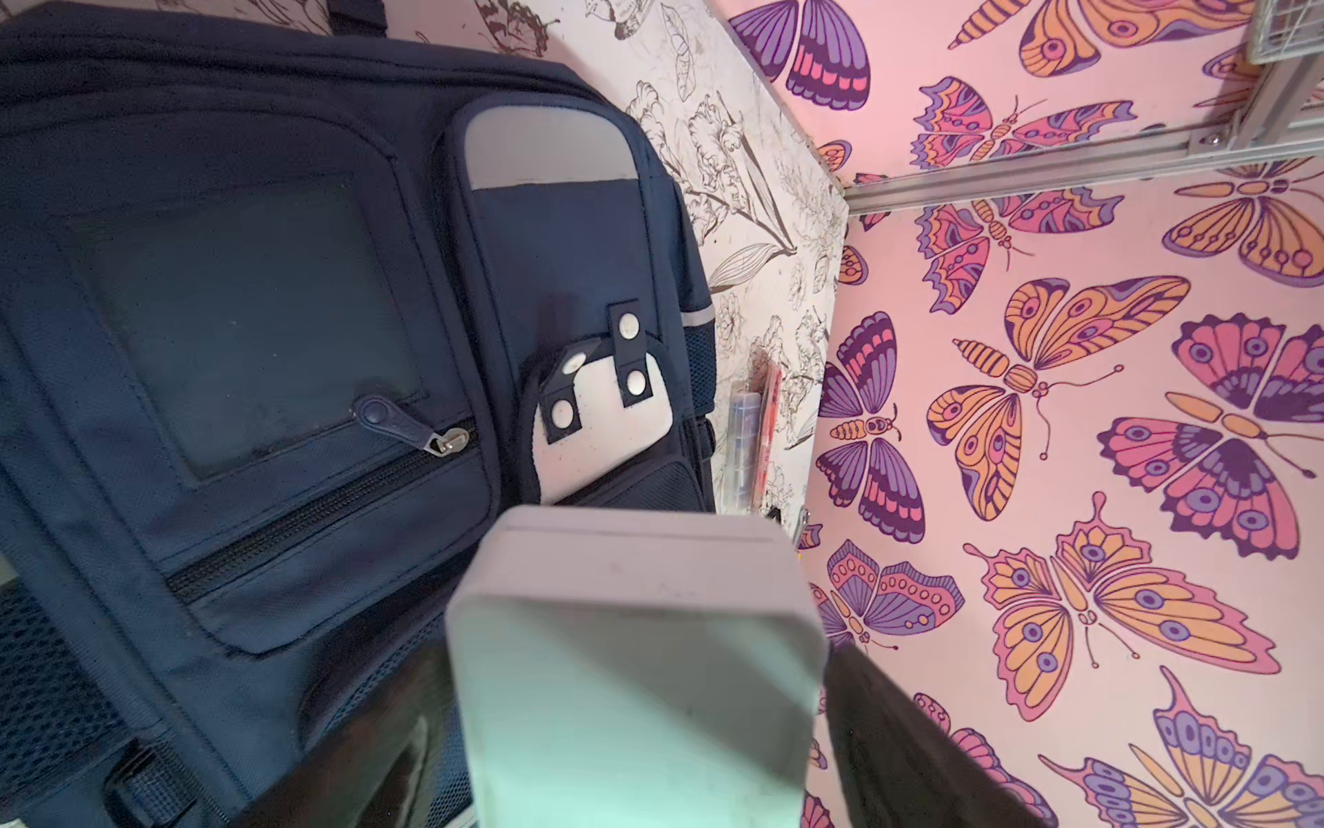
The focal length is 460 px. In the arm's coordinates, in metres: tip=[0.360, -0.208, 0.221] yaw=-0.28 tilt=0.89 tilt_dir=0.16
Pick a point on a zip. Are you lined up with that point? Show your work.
Zip: pixel (236, 559)
Spot straight below the gripper: (632, 672)
Error right in the image: about -0.041 m
Error up in the image: about -0.007 m, after correcting for the viewing angle (in raw pixels, the point is above the landing spot)
Image right, in the arm's axes = (cos(yaw), sin(yaw)) = (cos(-0.28), sin(-0.28)) = (0.961, -0.276)
Image up, in the arm's axes = (-sin(yaw), cos(yaw)) = (0.276, 0.961)
Move = error right * image right + error up * image up = -0.041 * (0.961, -0.276) + (-0.007) * (0.276, 0.961) = (-0.041, 0.005) m
New position = tip + move = (0.360, -0.208) + (-0.041, 0.005) = (0.319, -0.203) m
Distance to move = sqrt((-0.041)^2 + 0.005^2) = 0.041 m
Lined up (within 0.02 m)? 0.041 >= 0.02, so no
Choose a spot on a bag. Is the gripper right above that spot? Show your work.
Bag: pixel (356, 306)
Spot straight below the gripper: (632, 672)
Error right in the image: about 0.002 m
Error up in the image: about 0.075 m
Image right, in the arm's axes = (cos(yaw), sin(yaw)) = (cos(-0.28), sin(-0.28)) = (0.961, -0.276)
Image up, in the arm's axes = (-sin(yaw), cos(yaw)) = (0.276, 0.961)
Move = error right * image right + error up * image up = 0.002 * (0.961, -0.276) + 0.075 * (0.276, 0.961) = (0.023, 0.072) m
New position = tip + move = (0.360, -0.208) + (0.023, 0.072) = (0.383, -0.136) m
Distance to move = sqrt(0.023^2 + 0.072^2) = 0.076 m
Lined up (within 0.02 m)? 0.076 >= 0.02, so no
